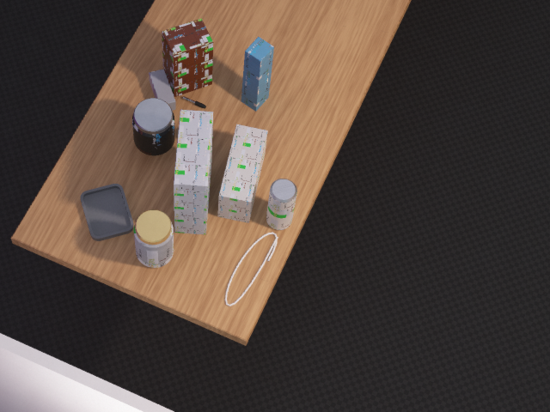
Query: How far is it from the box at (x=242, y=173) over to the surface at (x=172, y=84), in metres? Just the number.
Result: 0.29
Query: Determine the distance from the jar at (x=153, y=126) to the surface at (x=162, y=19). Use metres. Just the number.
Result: 0.35
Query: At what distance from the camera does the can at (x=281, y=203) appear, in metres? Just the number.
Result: 2.30
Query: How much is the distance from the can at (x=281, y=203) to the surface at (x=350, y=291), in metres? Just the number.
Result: 0.78
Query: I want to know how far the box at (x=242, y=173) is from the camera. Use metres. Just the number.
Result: 2.36
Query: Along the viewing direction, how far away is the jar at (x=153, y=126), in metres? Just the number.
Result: 2.39
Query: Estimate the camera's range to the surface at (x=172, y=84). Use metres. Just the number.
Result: 2.51
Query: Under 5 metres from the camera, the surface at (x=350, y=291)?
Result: Yes.
